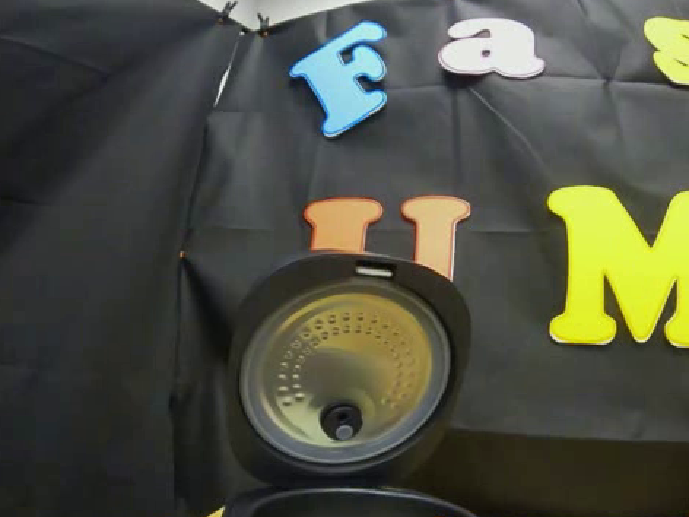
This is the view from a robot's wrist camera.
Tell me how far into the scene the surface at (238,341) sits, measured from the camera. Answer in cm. 36.4 cm from the camera.
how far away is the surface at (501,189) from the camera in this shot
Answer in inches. 31.8 in from the camera.
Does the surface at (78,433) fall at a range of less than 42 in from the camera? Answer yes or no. yes
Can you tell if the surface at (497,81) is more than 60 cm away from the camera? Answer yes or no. yes
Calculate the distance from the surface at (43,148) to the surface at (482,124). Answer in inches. That's roughly 33.6 in.
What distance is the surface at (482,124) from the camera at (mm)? Roughly 866 mm from the viewpoint.
